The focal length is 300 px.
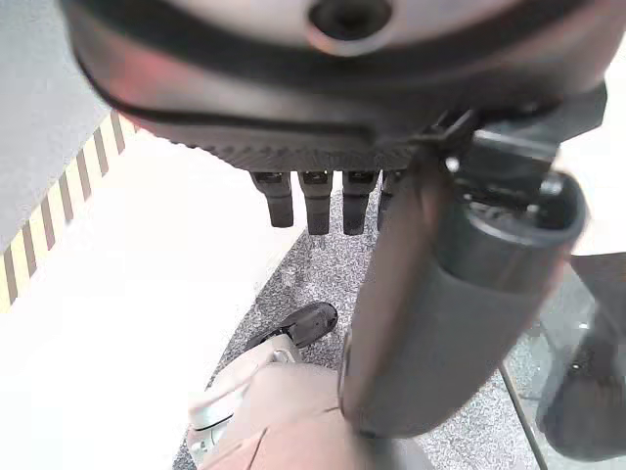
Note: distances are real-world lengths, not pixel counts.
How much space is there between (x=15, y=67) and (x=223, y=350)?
0.853m

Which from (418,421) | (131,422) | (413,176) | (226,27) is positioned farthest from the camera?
(131,422)

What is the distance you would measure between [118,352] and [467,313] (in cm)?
74.6

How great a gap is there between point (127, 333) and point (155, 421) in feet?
0.609

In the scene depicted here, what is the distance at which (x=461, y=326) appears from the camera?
0.069 meters

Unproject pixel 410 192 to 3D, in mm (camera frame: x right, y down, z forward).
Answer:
(19, -13, 68)

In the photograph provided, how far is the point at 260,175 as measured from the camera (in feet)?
0.428

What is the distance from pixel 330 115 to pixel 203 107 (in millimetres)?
24

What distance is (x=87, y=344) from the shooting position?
0.615m

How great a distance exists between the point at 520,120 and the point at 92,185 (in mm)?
862

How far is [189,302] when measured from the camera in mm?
626

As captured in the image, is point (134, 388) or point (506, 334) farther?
point (134, 388)

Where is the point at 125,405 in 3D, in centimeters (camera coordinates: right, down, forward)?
(-40.8, 32.0, 59.7)

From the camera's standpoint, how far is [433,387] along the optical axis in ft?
0.275

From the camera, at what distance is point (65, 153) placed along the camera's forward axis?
0.690 metres

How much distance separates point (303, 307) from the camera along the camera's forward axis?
2.095 feet

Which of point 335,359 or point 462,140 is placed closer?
point 462,140

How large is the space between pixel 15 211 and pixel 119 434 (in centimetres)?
53.8

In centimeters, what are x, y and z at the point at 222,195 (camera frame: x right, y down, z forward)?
(-23.4, -11.5, 65.9)

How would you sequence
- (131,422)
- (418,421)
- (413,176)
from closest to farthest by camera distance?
(413,176) → (418,421) → (131,422)

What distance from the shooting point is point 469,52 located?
0.046m

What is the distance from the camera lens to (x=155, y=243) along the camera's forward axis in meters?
0.653

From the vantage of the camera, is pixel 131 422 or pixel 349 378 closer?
pixel 349 378
